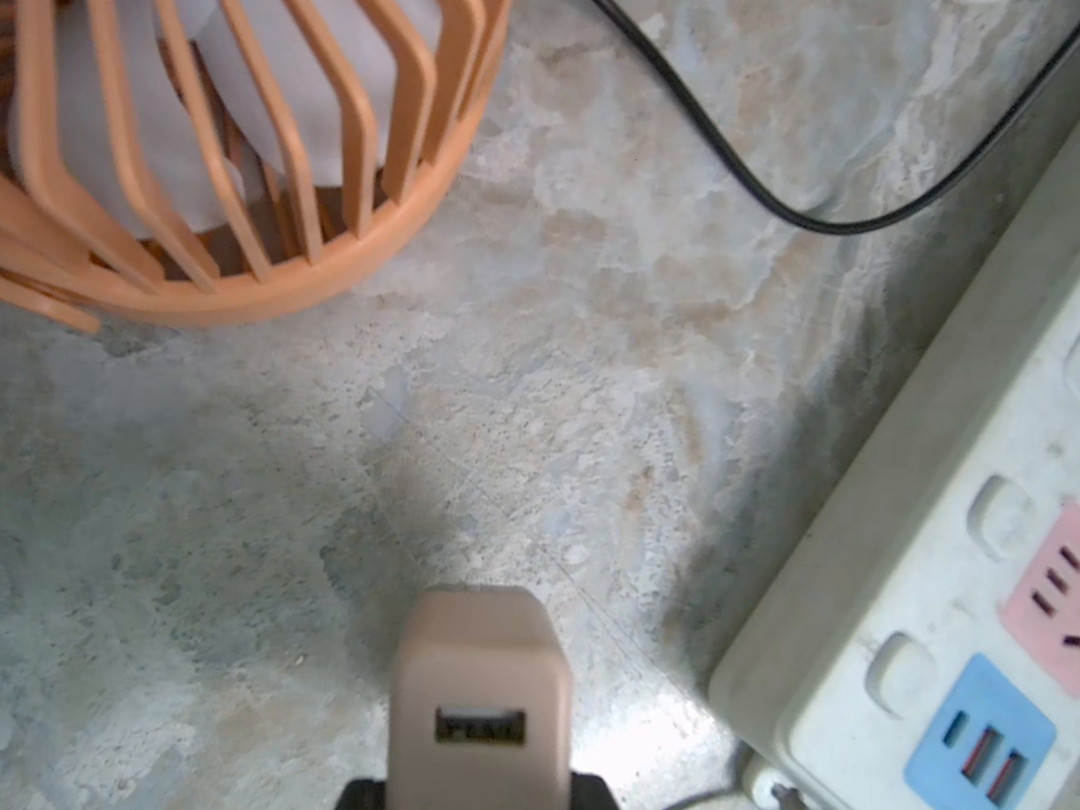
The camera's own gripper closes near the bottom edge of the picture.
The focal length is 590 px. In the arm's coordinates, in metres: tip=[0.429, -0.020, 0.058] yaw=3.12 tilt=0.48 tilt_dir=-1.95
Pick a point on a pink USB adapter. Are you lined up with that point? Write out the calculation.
Pink USB adapter: at (478, 690)
Where the gripper would land: (475, 801)
Error right in the picture ≈ -0.003 m
Error up in the picture ≈ 0.024 m
Picture right, in the arm's axes = (cos(yaw), sin(yaw)) = (cos(3.12), sin(3.12)) = (-1.000, 0.022)
Picture up, in the arm's axes = (-sin(yaw), cos(yaw)) = (-0.022, -1.000)
Move = error right × picture right + error up × picture up = -0.003 × (-1.000, 0.022) + 0.024 × (-0.022, -1.000) = (0.002, -0.024) m
Goal = tip + move = (0.429, -0.020) + (0.002, -0.024) = (0.431, -0.044) m
Distance to move = √(0.002² + (-0.024)²) = 0.024 m
Lined up (within 0.02 m)? 0.024 ≥ 0.02, so no
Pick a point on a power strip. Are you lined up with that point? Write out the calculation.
Power strip: at (856, 571)
Where the gripper would land: (475, 801)
Error right in the picture ≈ 0.091 m
Error up in the picture ≈ 0.027 m
Picture right, in the arm's axes = (cos(yaw), sin(yaw)) = (cos(3.12), sin(3.12)) = (-1.000, 0.022)
Picture up, in the arm's axes = (-sin(yaw), cos(yaw)) = (-0.022, -1.000)
Move = error right × picture right + error up × picture up = 0.091 × (-1.000, 0.022) + 0.027 × (-0.022, -1.000) = (-0.092, -0.025) m
Goal = tip + move = (0.429, -0.020) + (-0.092, -0.025) = (0.337, -0.045) m
Distance to move = √((-0.092)² + (-0.025)²) = 0.095 m
Lined up (within 0.02 m)? 0.095 ≥ 0.02, so no
